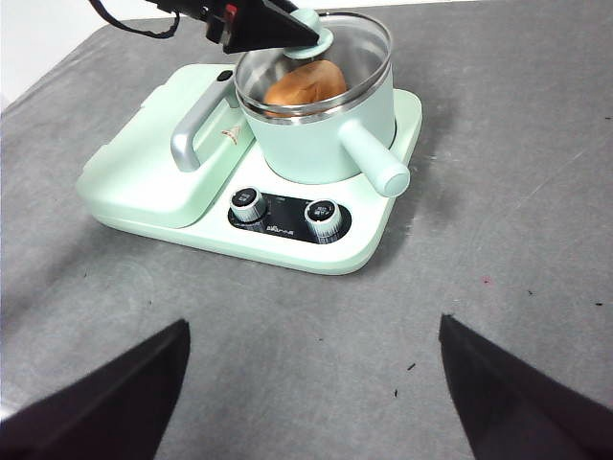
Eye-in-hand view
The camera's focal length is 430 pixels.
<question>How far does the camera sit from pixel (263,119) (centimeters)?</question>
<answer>Roughly 40.1 centimeters from the viewpoint.</answer>
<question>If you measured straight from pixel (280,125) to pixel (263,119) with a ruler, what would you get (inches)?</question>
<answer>~0.7 inches</answer>
